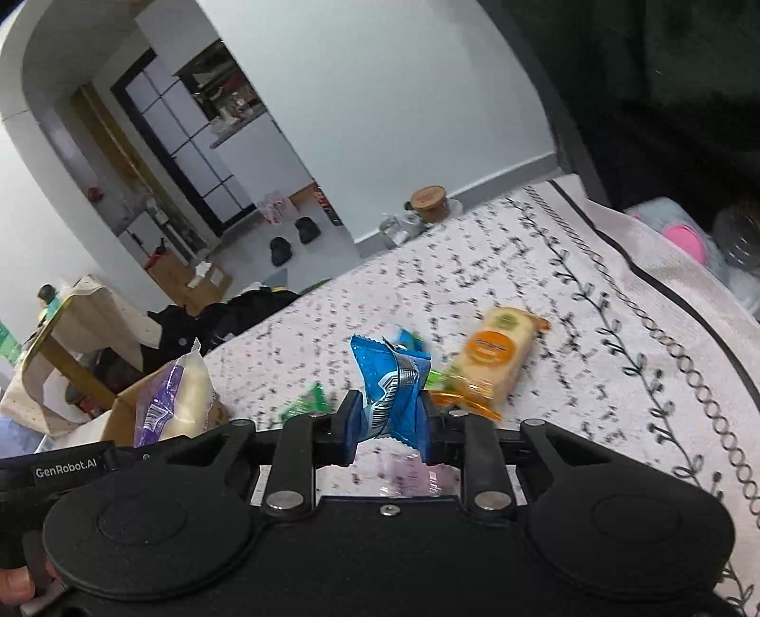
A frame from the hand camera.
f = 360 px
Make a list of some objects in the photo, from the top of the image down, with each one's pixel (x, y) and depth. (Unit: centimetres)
- brown round container: [431, 203]; 120.7 cm
- black slipper: [308, 230]; 185.3 cm
- black slipper: [280, 248]; 184.2 cm
- cardboard box: [178, 280]; 186.6 cm
- packaged bread: [489, 364]; 21.7 cm
- green candy wrapper: [314, 400]; 29.8 cm
- cardboard box: [117, 425]; 35.8 cm
- clear plastic bag: [410, 477]; 21.7 cm

